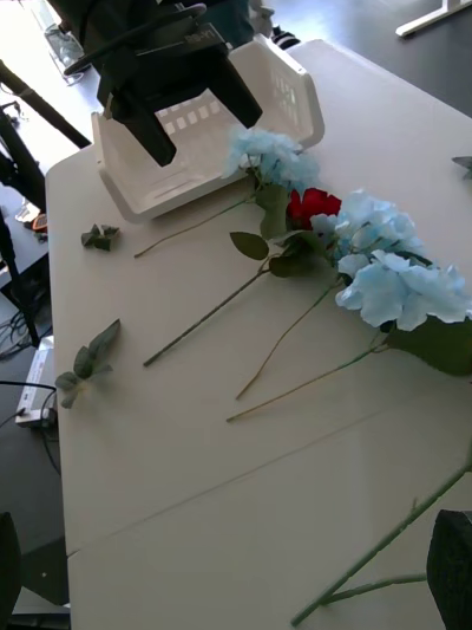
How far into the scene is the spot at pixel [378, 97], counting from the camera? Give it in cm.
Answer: 82.9
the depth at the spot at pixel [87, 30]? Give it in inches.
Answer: 14.6
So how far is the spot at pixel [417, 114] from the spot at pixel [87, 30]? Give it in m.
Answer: 0.587
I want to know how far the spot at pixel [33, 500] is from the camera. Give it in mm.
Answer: 1465
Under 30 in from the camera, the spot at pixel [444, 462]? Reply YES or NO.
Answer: YES
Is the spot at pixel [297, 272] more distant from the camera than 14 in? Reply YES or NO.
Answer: YES
